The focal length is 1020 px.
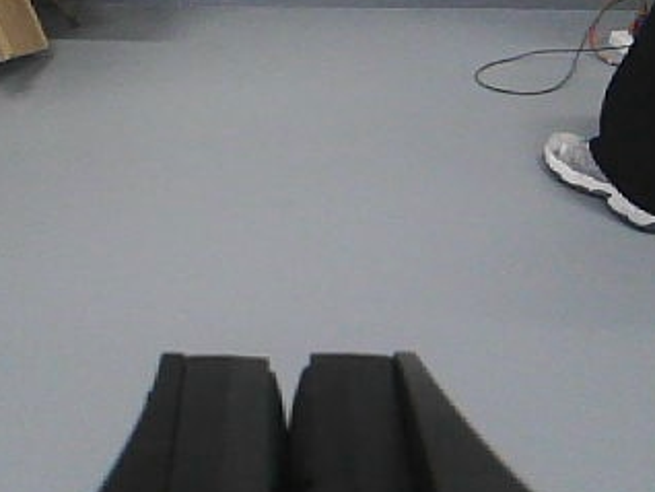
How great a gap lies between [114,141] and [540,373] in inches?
38.80

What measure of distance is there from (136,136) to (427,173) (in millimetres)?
593

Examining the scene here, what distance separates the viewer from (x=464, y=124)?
2169mm

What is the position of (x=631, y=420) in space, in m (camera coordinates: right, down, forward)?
(0.415, 0.238, 1.451)

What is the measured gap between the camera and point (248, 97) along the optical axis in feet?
7.309

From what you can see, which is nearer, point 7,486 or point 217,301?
point 7,486

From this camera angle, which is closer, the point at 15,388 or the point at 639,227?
the point at 15,388

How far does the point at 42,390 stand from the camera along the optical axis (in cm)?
143.9

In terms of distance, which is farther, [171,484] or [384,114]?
[384,114]

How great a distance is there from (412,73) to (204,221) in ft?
2.584

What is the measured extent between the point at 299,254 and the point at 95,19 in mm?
1159

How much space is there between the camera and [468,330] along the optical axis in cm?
159.4

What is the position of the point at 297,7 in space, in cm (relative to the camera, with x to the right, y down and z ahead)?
(-7.9, -63.9, 268.3)

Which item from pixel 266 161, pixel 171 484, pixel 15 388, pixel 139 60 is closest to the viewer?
pixel 171 484

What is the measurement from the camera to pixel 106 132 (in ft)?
6.790

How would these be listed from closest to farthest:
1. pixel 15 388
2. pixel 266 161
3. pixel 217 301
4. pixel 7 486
pixel 7 486 < pixel 15 388 < pixel 217 301 < pixel 266 161

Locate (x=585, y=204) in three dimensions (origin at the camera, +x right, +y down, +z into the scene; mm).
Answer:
(479, -78, 1920)

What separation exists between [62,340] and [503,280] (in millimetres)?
712

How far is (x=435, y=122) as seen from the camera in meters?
2.163

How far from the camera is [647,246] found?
1820mm

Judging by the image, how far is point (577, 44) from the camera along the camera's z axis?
2549 millimetres

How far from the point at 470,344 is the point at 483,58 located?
1085 millimetres

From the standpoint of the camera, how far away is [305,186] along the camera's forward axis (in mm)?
1927
